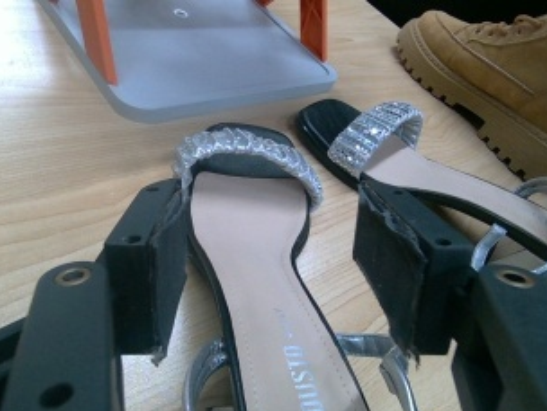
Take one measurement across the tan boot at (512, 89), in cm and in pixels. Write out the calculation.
Real size: about 15.4 cm
Edges: (512, 22), (512, 170)
Size in pixels = 170 - 22 = 148 px
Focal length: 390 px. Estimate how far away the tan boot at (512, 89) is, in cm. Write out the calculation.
Distance from the camera = focal length * real size / size in pixels = 390 * 15.4 / 148 = 40.6 cm
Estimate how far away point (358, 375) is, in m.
0.211
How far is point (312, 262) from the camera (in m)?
0.250
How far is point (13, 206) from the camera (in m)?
0.204
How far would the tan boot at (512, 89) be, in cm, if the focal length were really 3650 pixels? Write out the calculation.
Distance from the camera = focal length * real size / size in pixels = 3650 * 15.4 / 148 = 379.8 cm
